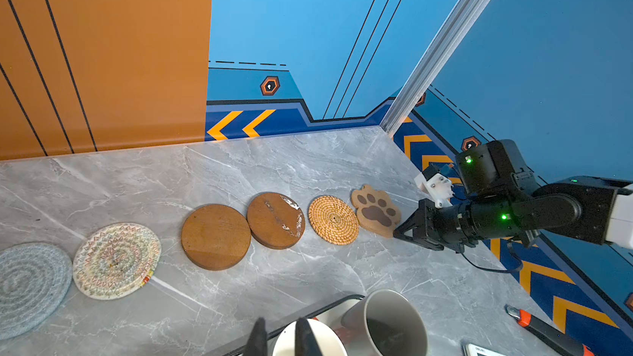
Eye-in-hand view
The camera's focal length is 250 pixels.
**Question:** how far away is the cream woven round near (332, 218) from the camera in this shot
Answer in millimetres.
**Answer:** The cream woven round near (332, 218) sits about 509 millimetres away.

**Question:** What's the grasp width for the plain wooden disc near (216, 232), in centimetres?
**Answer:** That'd be about 10.7 centimetres.

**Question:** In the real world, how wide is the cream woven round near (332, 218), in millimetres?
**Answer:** 106 millimetres, roughly.

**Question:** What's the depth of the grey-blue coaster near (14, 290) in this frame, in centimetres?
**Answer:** The grey-blue coaster near (14, 290) sits about 30.3 centimetres away.

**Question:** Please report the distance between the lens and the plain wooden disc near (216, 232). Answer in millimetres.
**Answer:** The depth is 413 millimetres.

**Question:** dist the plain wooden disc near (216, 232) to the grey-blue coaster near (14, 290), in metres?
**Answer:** They're about 0.244 metres apart.

